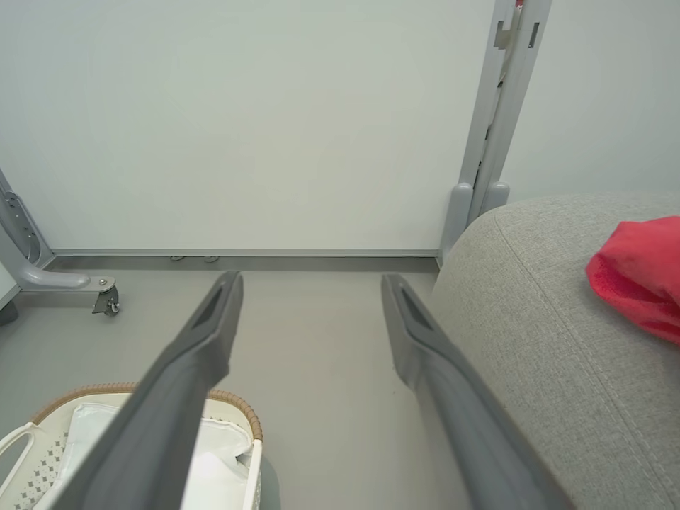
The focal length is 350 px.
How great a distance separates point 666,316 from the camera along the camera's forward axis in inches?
9.20

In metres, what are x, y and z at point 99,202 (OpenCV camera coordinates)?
(-0.524, -0.114, 0.699)

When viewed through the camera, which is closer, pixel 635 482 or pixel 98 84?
pixel 635 482

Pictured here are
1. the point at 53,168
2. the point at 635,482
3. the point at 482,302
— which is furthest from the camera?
the point at 53,168

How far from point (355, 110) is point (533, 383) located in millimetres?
492

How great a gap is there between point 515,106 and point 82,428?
81.6 cm

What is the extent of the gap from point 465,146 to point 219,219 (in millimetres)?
506

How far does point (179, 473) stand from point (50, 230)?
3.099 feet

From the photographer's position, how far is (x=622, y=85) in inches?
23.49

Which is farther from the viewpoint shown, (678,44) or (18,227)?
(18,227)

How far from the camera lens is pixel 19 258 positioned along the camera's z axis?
2.096 feet

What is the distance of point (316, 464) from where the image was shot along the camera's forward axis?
49.9 cm

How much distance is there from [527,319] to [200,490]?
42.4 centimetres

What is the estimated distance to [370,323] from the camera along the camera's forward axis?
715mm

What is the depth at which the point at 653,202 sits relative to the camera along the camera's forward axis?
0.387 meters

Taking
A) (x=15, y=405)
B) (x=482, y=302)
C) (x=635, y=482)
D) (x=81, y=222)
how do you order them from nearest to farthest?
1. (x=635, y=482)
2. (x=482, y=302)
3. (x=15, y=405)
4. (x=81, y=222)

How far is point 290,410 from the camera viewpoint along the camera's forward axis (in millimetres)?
561

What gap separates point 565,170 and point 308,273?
1.811 feet

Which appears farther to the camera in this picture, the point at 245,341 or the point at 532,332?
the point at 245,341

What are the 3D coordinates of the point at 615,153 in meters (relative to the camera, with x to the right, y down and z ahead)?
(0.493, -0.183, 0.667)

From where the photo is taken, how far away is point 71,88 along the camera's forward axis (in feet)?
1.839

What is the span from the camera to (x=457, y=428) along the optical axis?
0.216ft

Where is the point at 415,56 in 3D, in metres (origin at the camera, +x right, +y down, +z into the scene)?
(0.119, -0.316, 0.564)
